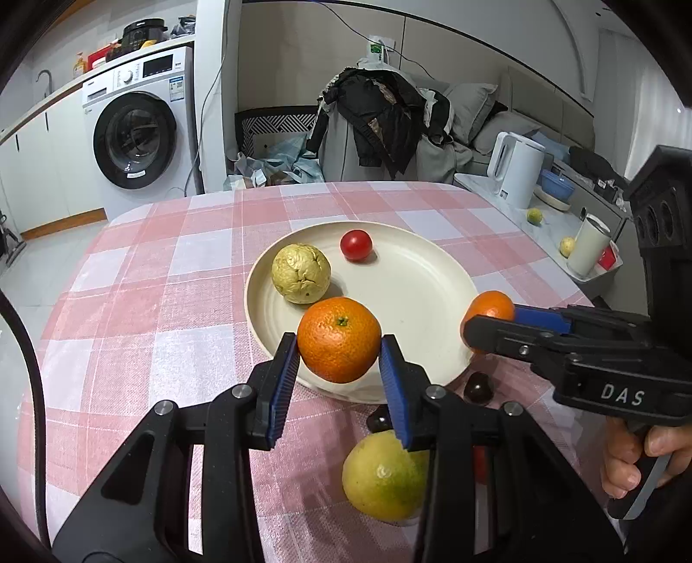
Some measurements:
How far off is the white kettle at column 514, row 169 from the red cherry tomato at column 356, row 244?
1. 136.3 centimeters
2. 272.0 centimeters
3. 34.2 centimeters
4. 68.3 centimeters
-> 4
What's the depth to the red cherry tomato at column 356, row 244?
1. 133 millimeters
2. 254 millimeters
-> 2
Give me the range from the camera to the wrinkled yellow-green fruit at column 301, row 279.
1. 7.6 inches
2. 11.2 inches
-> 1
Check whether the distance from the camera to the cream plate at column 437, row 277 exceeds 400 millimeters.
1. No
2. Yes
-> 1
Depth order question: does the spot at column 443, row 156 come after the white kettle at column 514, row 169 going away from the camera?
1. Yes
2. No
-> 1
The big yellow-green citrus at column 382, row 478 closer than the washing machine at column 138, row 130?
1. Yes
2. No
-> 1
